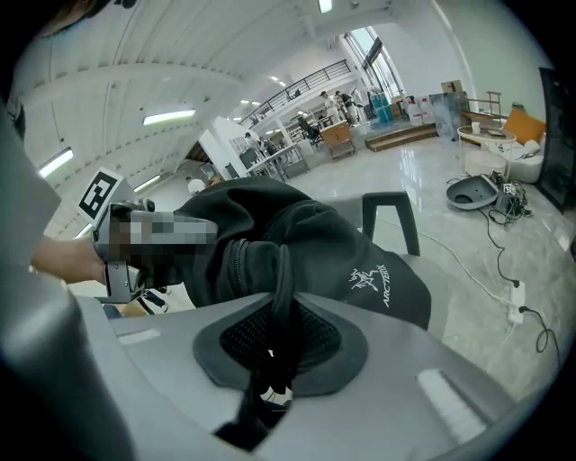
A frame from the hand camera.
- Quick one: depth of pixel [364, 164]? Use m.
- It's roughly 1.932 m from the lens.
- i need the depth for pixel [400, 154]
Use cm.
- Looks like 157.6 cm.
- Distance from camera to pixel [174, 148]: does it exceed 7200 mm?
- no
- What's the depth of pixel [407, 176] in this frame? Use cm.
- Estimated at 117.7 cm.
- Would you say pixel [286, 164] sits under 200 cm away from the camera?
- no
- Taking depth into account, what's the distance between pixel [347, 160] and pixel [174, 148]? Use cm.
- Straight line: 487.4 cm.
